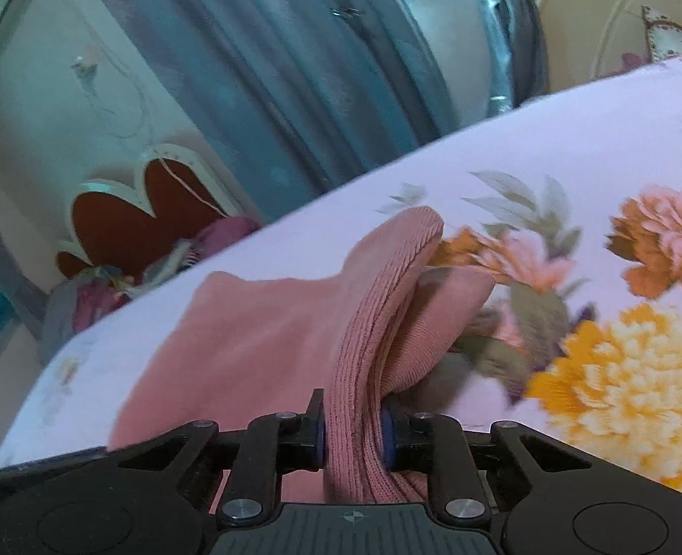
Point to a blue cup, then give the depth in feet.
No blue cup in view, so I can't say.

Point to the sheet.
column 608, row 149

Where along the depth axis is point column 401, row 144, counting from the camera, in feet? No need to be exact.
In camera coordinates, point column 401, row 144 has a depth of 4 feet.

